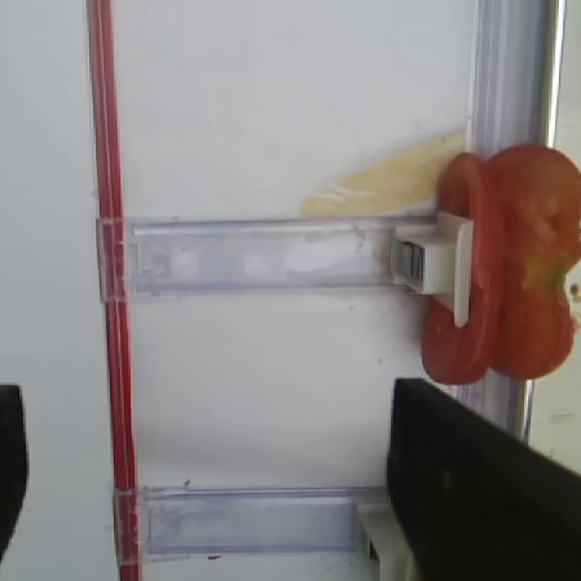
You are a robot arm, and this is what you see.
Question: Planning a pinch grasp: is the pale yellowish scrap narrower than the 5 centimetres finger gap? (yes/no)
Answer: Yes.

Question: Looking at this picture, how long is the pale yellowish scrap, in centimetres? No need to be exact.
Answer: 7 centimetres.

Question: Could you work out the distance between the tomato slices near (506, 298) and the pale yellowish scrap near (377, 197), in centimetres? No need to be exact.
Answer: 7 centimetres.

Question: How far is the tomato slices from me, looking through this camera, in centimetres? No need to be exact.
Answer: 25 centimetres.

